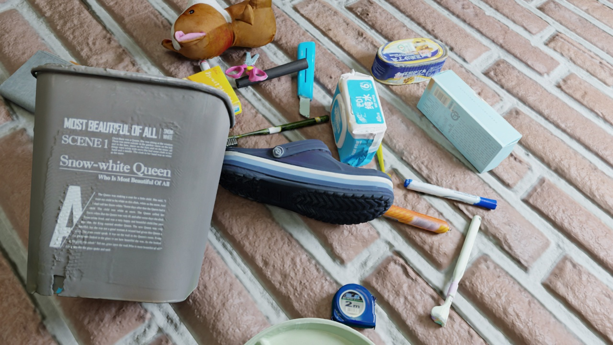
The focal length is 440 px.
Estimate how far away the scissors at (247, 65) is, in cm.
76.3
